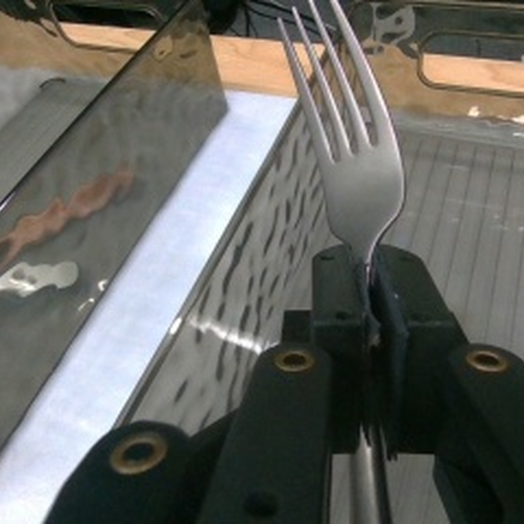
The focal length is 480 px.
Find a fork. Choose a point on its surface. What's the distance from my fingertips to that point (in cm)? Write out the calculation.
Where the fingertips would meet: at (353, 297), depth ~ 11.2 cm
Fork: at (363, 171), depth ~ 10.1 cm
Forward = object depth - fingertip depth = 10.1 - 11.2 = -1.1 cm
Right of the fingertips ~ 0.1 cm
Down from the fingertips ~ -2.8 cm
Total distance = sqrt(forward**2 + right**2 + down**2) = sqrt((-1.1)**2 + 0.1**2 + (-2.8)**2) = 3.0 cm
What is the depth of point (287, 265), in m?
0.211
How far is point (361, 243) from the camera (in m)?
0.100
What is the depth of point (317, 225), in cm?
24.2
